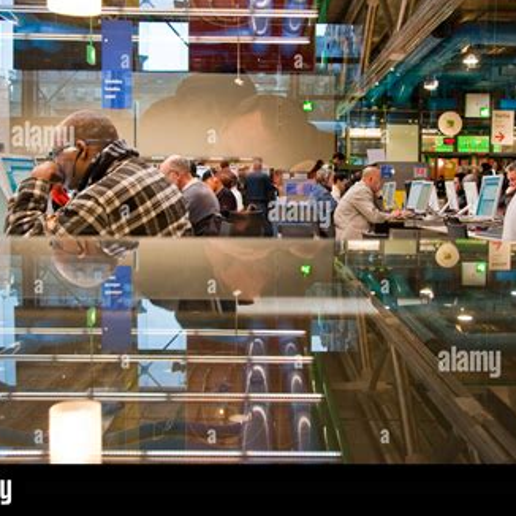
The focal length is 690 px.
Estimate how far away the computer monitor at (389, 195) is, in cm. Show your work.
Endpoints: (388, 181), (388, 210)
True size ≈ 39.5 cm
Size in the image = 210 - 181 = 29 px
Distance = focal length * true size / size in the image = 690 * 39.5 / 29 = 939.8 cm
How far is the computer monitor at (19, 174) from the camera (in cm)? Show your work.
Endpoints: (13, 156), (13, 193)
True size ≈ 21.9 cm
Size in the image = 193 - 156 = 37 px
Distance = focal length * true size / size in the image = 690 * 21.9 / 37 = 408.4 cm
